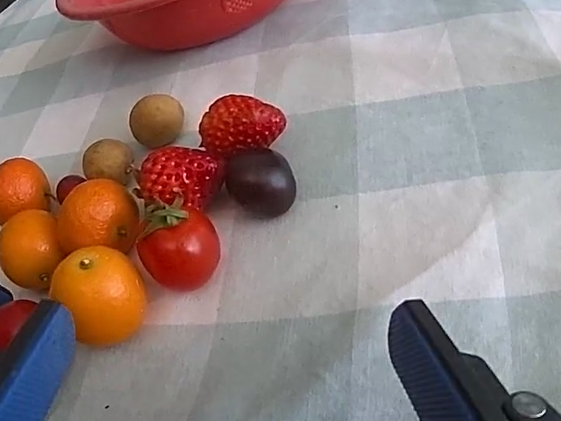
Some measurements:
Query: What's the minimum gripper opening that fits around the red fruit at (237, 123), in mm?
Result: 25
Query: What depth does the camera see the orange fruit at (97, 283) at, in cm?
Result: 16.7
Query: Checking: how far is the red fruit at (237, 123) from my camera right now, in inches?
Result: 7.8
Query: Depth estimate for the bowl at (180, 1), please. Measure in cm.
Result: 24.9
